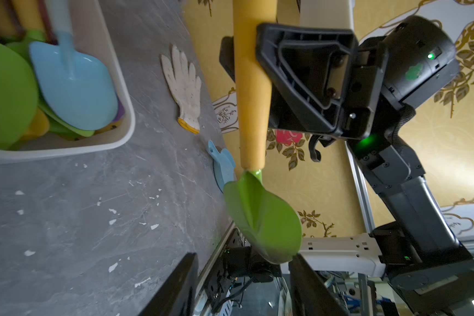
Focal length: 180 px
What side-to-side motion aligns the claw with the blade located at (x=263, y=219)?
right 0.018 m
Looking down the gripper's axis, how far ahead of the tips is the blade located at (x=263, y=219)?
approximately 0.043 m
